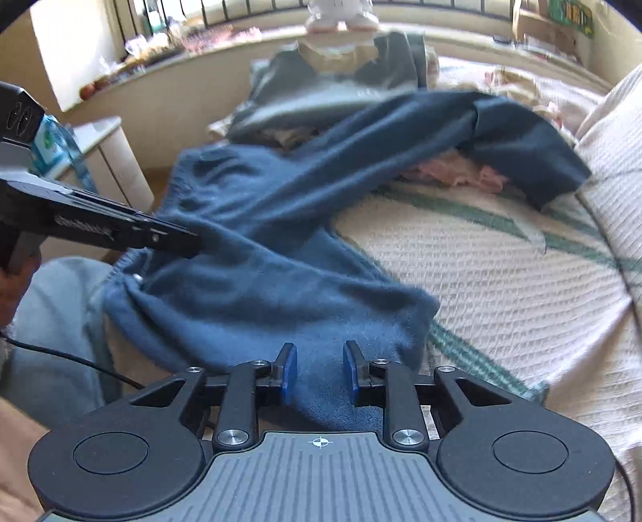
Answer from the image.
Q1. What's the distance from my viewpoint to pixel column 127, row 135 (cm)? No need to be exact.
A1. 96 cm

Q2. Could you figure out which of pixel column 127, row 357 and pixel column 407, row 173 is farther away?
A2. pixel column 407, row 173

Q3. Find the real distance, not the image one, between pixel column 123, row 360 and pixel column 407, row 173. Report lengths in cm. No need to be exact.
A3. 33 cm

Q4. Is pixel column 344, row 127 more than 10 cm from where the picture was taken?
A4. yep

